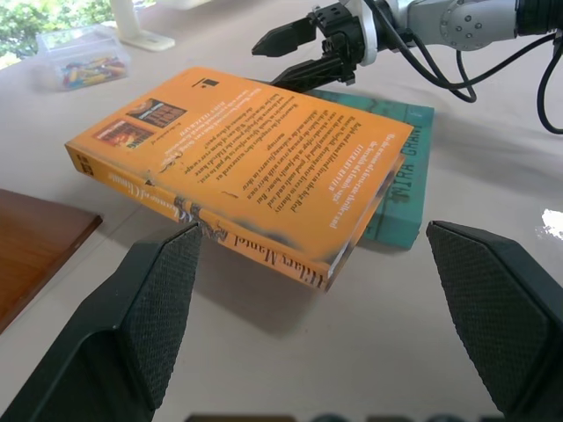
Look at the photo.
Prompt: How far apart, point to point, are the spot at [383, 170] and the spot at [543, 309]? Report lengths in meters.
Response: 0.191 m.

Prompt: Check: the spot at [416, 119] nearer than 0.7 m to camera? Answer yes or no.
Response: Yes.

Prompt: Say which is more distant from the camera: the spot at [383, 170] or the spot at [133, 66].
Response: The spot at [133, 66].

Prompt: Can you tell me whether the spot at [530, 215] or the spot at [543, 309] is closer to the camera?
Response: The spot at [543, 309].

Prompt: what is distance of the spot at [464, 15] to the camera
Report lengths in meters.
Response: 0.307 m.

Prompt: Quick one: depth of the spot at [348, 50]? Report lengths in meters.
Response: 0.328 m.

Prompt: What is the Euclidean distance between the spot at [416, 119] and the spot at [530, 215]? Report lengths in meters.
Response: 0.128 m.

